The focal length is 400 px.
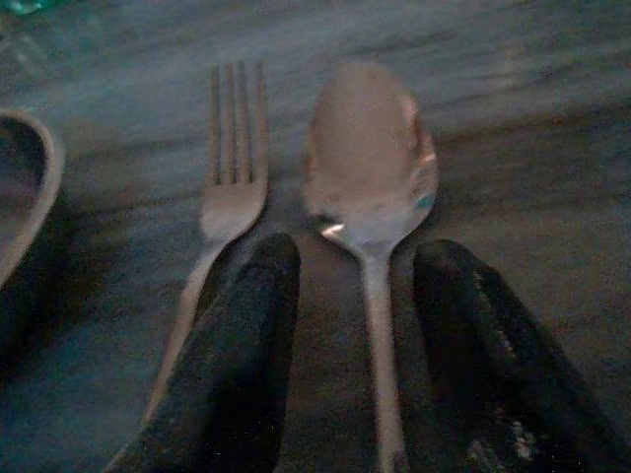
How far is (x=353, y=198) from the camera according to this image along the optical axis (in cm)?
12.1

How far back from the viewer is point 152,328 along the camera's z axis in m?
0.114

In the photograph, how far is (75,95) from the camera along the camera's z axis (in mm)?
227

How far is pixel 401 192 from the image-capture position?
0.122m

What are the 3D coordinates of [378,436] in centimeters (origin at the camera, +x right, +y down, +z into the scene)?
(1.3, 4.3, 8.3)

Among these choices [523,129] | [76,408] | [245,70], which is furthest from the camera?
[245,70]

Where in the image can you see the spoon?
(367, 168)

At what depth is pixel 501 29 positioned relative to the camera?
16.9 centimetres

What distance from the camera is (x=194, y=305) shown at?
0.353 ft

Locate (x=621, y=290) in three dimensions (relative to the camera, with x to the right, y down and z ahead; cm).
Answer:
(7.2, 1.4, 9.4)

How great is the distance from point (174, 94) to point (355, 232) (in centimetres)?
12.9

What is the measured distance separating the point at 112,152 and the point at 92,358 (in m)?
0.098

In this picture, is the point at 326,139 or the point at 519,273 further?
the point at 326,139

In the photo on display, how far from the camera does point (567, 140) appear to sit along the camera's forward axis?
12.4 cm

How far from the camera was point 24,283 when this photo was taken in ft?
0.352

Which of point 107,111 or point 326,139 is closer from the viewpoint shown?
point 326,139

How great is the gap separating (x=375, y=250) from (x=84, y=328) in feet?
0.297

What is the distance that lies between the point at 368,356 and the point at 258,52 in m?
0.165
